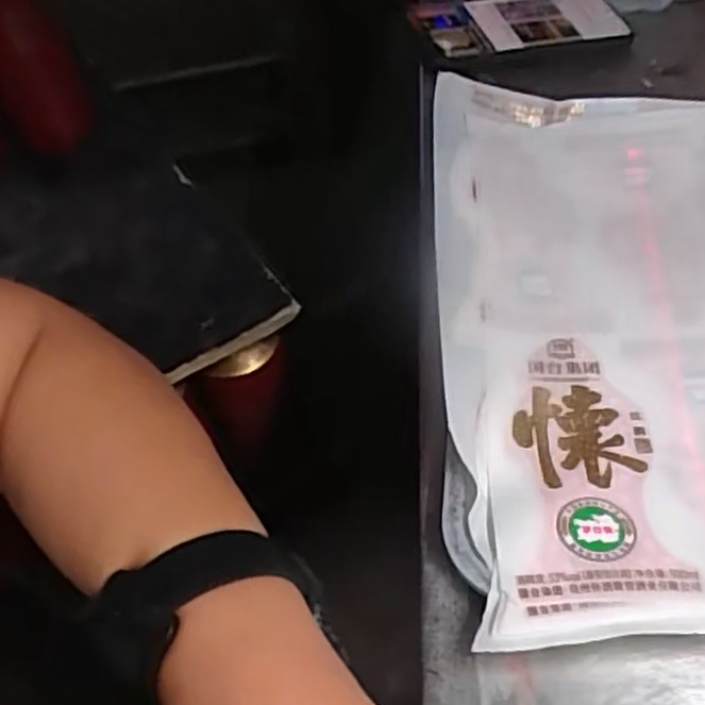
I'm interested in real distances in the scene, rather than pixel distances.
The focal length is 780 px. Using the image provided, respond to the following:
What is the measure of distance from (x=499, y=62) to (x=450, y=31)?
4.0cm

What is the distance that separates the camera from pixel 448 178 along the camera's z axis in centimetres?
44.5

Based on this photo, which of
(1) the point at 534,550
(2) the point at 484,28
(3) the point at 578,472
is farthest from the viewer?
(2) the point at 484,28

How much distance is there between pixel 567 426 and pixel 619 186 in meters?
0.18

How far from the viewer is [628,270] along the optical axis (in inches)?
16.90

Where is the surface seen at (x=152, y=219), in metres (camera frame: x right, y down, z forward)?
(-0.176, -0.117, 0.768)

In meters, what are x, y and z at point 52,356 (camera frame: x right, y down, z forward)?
(-0.110, 0.003, 0.317)

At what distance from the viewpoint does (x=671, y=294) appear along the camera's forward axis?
0.41 metres

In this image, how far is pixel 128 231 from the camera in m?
0.77

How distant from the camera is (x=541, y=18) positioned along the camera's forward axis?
23.42 inches

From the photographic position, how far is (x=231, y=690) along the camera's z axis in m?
0.22

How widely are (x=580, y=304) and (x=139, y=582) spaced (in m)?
0.27

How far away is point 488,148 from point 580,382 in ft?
0.58

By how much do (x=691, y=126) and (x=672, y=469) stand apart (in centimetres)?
25.7

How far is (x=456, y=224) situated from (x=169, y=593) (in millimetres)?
261

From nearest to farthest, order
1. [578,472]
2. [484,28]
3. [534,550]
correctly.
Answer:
[534,550] < [578,472] < [484,28]

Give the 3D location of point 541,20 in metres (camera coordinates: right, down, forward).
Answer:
(0.145, -0.247, 0.594)

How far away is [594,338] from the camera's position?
404 mm

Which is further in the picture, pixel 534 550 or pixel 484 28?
pixel 484 28

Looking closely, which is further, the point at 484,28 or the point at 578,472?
the point at 484,28

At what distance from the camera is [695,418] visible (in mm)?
366

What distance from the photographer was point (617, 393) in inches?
15.03
